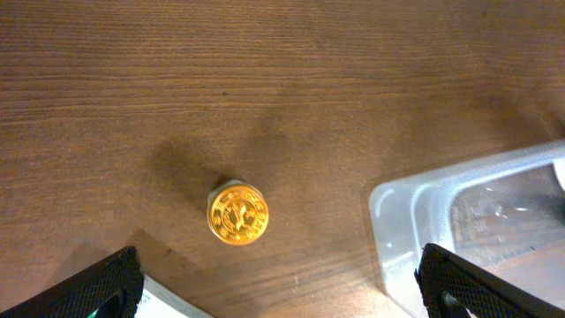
Sighting down the gripper, is the gold-capped bottle within 30 mm of that line? (Y/N) N
Measure how far the container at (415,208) is from the gripper's fingertips. [millimeters] Around 226 mm to the container.
tcp to the gold-capped bottle along the approach axis, how far
[millimeters] The gold-capped bottle is 82 mm ahead.
